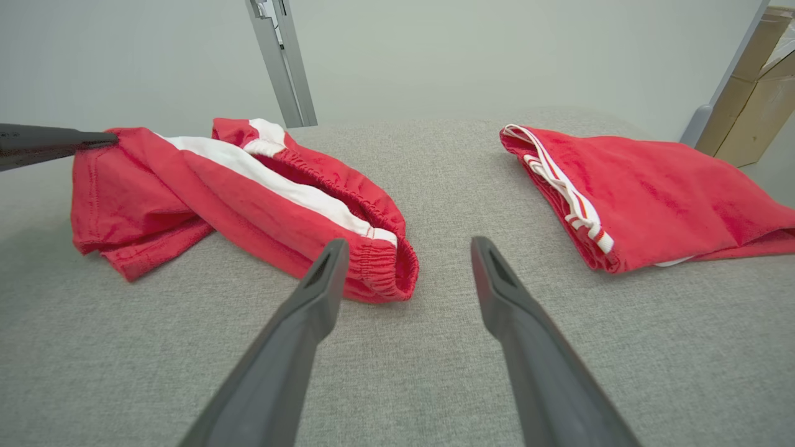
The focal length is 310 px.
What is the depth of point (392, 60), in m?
0.637
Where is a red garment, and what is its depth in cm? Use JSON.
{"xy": [241, 184], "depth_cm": 19.7}
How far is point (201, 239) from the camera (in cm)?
24.2
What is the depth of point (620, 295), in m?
0.191
